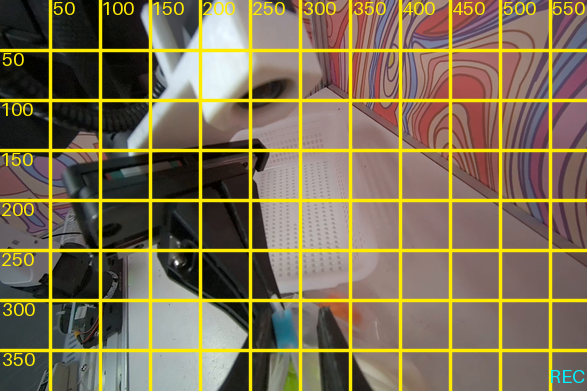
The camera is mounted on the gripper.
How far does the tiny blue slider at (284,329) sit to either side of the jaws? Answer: left: 0.3 centimeters
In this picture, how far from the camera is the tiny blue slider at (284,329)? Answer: 9.7 centimeters
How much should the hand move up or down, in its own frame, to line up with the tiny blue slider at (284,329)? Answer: down: 0.6 centimeters
